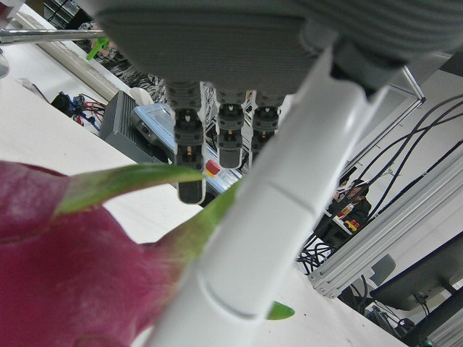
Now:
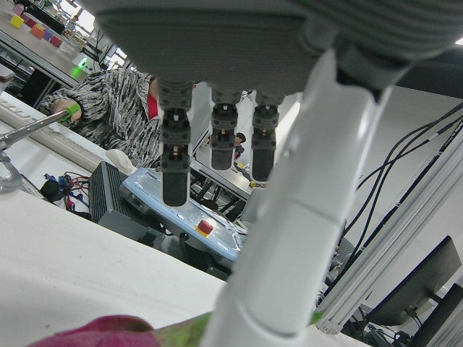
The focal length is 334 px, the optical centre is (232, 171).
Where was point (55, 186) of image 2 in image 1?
[65, 101]
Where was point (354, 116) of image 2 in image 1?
moved
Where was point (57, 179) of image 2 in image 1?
[71, 99]
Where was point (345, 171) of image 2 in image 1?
moved
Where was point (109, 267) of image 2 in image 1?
hidden
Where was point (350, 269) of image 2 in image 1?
[358, 234]
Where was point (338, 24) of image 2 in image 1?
on the gripper
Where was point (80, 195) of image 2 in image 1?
[92, 118]
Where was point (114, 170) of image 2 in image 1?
[131, 101]
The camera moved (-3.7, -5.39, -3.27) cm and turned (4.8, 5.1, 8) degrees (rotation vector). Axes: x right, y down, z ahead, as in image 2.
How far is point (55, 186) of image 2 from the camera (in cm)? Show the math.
Same point in image 1: (65, 101)
Lens distortion: small
Without the rotation = (65, 101) rotated by (-4.8, -5.1, -8) degrees = (22, 154)
Parallax in x = 22 - 55 = -33 px
Pixels from centre = 22 - 232 = -210 px
Depth = (focal length * move right - pixels from centre * move ahead) / parallax = (334 * (-3.7) - (-210) * (-3.27)) / (-33) = (-1235.8 - 686.7) / (-33) = -1922.5 / (-33) = 58.3 cm
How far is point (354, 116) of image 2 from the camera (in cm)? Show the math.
Same point in image 1: it moved, so can't triangulate
Depth: about 7.0 cm
